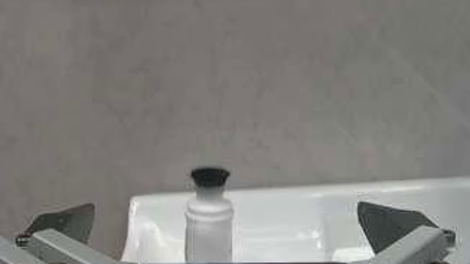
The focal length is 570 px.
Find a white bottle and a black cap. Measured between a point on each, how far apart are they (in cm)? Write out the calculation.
White bottle: pixel (211, 212), depth ≈ 44.7 cm
Black cap: pixel (204, 176), depth ≈ 45.5 cm
Gap across the image ≈ 2.8 cm
Depth gap = 45.5 − 44.7 = 0.8 cm
Total distance = √(gap across the image² + depth gap²) = √(2.8² + 0.8²) = 2.9 cm
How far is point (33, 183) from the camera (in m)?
0.656
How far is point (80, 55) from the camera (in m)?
0.636
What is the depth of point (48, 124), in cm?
64.6
